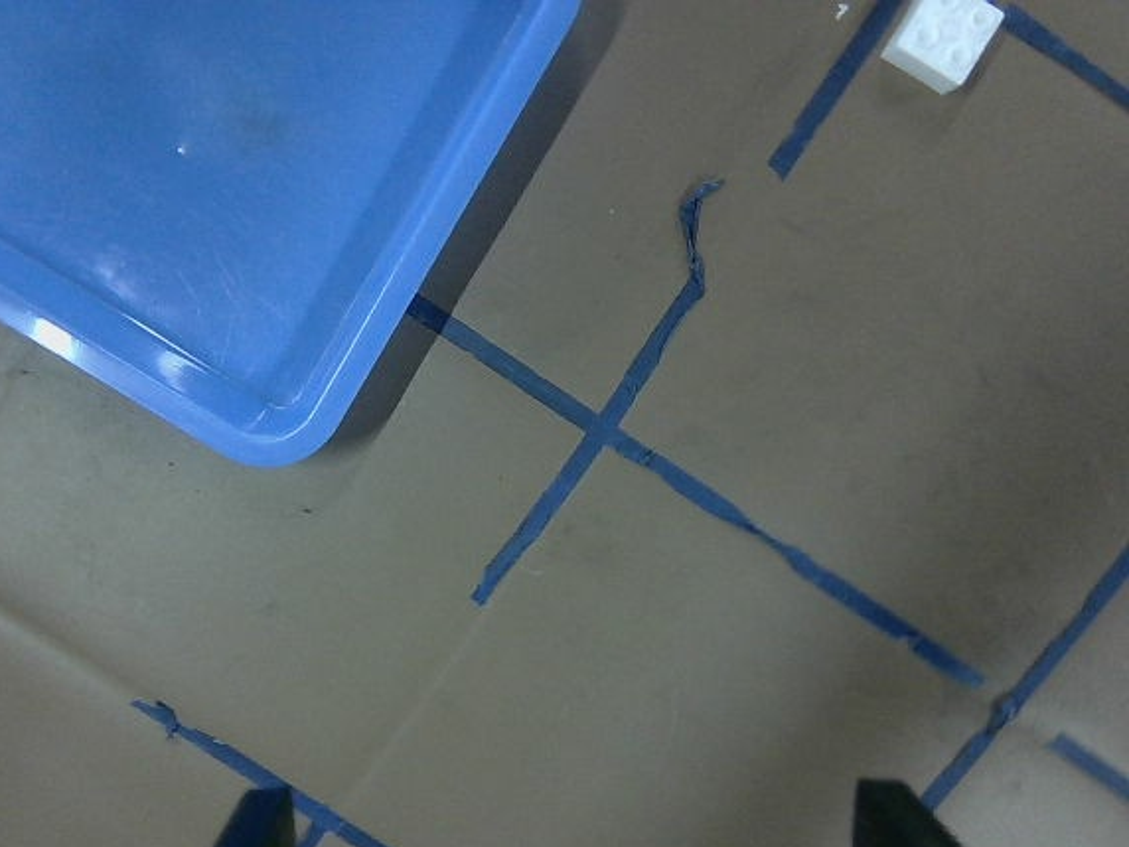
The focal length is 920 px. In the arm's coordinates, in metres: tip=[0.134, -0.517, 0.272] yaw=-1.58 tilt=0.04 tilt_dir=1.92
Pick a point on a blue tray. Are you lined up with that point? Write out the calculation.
Blue tray: at (206, 196)
Spot straight below the gripper: (548, 524)
Offset right in the image ≈ -0.151 m
Offset up in the image ≈ 0.154 m
Image right, in the arm's axes = (cos(yaw), sin(yaw)) = (cos(-1.58), sin(-1.58)) = (-0.009, -1.000)
Image up, in the arm's axes = (-sin(yaw), cos(yaw)) = (1.000, -0.009)
Move = offset right × image right + offset up × image up = -0.151 × (-0.009, -1.000) + 0.154 × (1.000, -0.009) = (0.155, 0.150) m
Target = tip + move = (0.134, -0.517) + (0.155, 0.150) = (0.289, -0.367) m
Distance to move = √(0.155² + 0.150²) = 0.216 m
Lined up (within 0.02 m)? 0.216 ≥ 0.02, so no
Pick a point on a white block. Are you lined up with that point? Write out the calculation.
White block: at (938, 44)
Spot straight below the gripper: (548, 524)
Offset right in the image ≈ 0.160 m
Offset up in the image ≈ 0.200 m
Image right, in the arm's axes = (cos(yaw), sin(yaw)) = (cos(-1.58), sin(-1.58)) = (-0.009, -1.000)
Image up, in the arm's axes = (-sin(yaw), cos(yaw)) = (1.000, -0.009)
Move = offset right × image right + offset up × image up = 0.160 × (-0.009, -1.000) + 0.200 × (1.000, -0.009) = (0.199, -0.162) m
Target = tip + move = (0.134, -0.517) + (0.199, -0.162) = (0.333, -0.679) m
Distance to move = √(0.199² + (-0.162)²) = 0.257 m
Lined up (within 0.02 m)? 0.257 ≥ 0.02, so no
